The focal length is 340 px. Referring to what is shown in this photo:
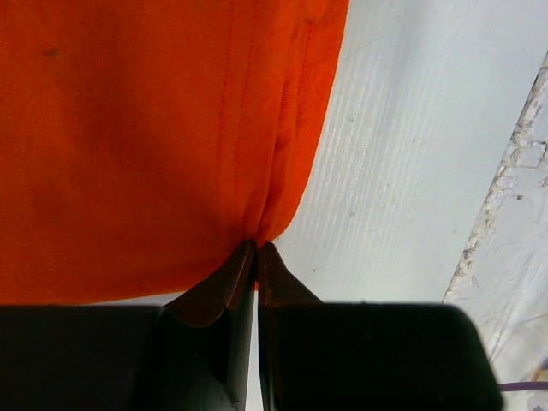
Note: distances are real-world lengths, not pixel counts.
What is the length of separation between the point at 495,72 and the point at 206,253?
0.173 m

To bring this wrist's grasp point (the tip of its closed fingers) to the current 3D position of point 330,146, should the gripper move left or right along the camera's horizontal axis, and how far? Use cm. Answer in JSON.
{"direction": "right", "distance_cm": 3.2}

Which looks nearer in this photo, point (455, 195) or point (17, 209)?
point (17, 209)

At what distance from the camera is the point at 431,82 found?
0.158 metres

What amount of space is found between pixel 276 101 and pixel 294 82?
0.010 meters

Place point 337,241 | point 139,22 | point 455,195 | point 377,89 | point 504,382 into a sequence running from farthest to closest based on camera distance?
point 504,382
point 455,195
point 337,241
point 377,89
point 139,22

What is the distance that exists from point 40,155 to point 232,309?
0.274ft

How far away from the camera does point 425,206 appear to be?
0.193 m

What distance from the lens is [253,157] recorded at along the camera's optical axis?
0.427ft

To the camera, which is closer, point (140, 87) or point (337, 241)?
point (140, 87)

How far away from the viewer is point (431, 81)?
158 millimetres

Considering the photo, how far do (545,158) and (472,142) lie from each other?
7.9 centimetres

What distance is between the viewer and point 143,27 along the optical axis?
0.102m

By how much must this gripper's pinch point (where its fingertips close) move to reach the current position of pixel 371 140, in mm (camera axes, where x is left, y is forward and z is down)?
(-53, 8, -50)

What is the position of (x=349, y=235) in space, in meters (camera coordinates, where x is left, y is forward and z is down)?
(-0.042, 0.177, 0.013)

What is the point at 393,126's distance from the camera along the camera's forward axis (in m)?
0.159

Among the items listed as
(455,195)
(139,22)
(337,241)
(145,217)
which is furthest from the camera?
(455,195)

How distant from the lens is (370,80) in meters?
0.144

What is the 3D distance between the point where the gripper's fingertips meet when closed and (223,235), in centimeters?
1.8

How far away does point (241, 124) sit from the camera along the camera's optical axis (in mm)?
125

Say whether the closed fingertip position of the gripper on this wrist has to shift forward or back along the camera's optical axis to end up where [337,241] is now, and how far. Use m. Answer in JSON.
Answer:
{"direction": "forward", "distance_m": 0.026}

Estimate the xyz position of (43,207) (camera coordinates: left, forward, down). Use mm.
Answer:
(78, 113, -1)

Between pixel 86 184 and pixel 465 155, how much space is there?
19.1cm

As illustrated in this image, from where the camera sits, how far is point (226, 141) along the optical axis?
0.413 ft

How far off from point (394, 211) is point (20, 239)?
0.556ft

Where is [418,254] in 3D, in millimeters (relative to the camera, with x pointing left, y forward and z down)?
(-93, 208, 28)
